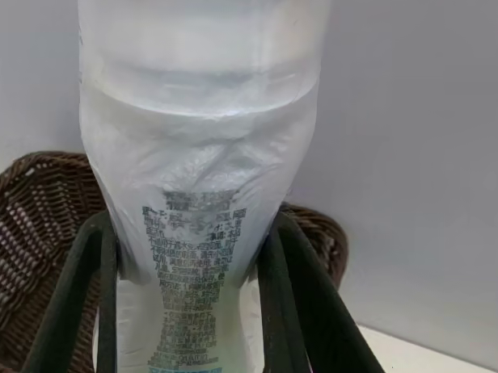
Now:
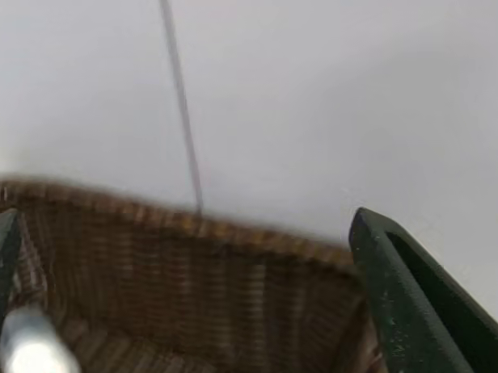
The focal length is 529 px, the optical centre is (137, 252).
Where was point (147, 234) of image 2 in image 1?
hidden
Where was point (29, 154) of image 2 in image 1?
[70, 136]
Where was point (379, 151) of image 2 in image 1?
[330, 150]
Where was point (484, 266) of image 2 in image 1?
[400, 228]
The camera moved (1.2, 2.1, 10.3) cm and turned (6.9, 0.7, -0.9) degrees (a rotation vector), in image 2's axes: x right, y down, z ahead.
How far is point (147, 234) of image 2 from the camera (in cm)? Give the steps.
Same point in image 1: hidden, so can't triangulate
Depth ≈ 30.7 cm
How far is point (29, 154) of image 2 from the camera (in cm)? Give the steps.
Same point in image 1: (70, 136)
Lens distortion: small
With the camera's turn undone = (70, 136) rotated by (-6.9, -0.7, 0.9) degrees = (66, 200)
Disparity in y = 200 − 154 = 46 px
Pixels from centre = 200 − 252 = -52 px
Depth = (focal length × move down − pixels from centre × move ahead) ÷ disparity = (529 × 2.1 − (-52) × 10.3) ÷ 46 = (1110.9 − (-535.6)) ÷ 46 = 1646.5 ÷ 46 = 35.8 cm
